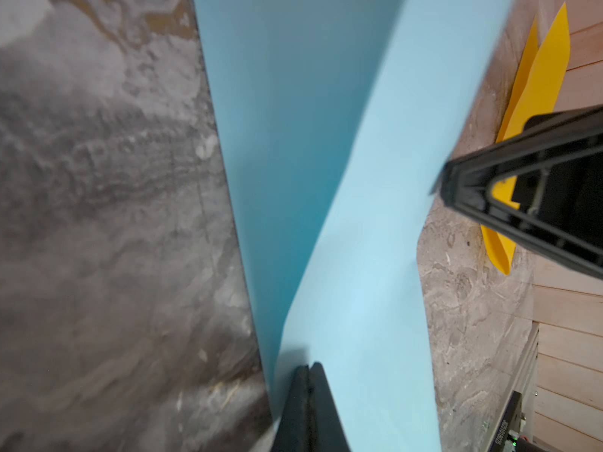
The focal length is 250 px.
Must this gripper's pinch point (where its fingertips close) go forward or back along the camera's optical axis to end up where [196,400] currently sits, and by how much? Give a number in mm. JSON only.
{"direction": "back", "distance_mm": 23}

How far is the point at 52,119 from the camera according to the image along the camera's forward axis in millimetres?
52

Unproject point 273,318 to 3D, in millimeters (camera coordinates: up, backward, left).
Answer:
(-29, -85, 9)

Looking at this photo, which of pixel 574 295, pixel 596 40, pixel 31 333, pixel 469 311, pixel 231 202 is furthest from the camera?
pixel 574 295

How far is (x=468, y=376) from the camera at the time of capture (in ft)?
0.751

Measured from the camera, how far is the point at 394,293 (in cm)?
12.8

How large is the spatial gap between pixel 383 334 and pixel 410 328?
0.033m

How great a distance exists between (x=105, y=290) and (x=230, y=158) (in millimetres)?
42

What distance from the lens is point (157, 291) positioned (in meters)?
0.065

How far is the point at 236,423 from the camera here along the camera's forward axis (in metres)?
0.079

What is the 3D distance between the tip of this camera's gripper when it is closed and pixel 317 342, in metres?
0.010

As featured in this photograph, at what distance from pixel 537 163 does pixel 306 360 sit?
108 mm

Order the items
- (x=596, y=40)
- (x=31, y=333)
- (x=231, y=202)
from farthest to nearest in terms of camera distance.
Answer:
(x=596, y=40)
(x=231, y=202)
(x=31, y=333)

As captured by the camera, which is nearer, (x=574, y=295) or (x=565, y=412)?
(x=574, y=295)

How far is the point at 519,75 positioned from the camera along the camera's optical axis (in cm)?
25.6

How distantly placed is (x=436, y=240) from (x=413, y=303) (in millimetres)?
46

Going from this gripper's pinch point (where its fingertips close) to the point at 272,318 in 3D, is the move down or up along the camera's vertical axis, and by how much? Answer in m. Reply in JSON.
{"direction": "up", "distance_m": 0.022}

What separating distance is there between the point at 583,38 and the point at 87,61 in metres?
0.677

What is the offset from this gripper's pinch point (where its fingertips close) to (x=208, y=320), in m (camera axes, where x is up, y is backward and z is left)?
(0.026, 0.022, 0.030)

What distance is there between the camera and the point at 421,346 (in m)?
0.157

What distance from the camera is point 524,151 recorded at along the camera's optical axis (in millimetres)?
87

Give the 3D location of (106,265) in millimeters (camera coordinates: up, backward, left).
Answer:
(-8, -59, 44)

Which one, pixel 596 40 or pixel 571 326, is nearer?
pixel 596 40

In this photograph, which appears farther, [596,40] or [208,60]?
[596,40]

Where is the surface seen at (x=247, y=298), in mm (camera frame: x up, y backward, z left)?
(-21, -79, 17)

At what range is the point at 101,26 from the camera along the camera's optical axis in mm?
56

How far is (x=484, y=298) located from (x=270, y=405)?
9.75 inches
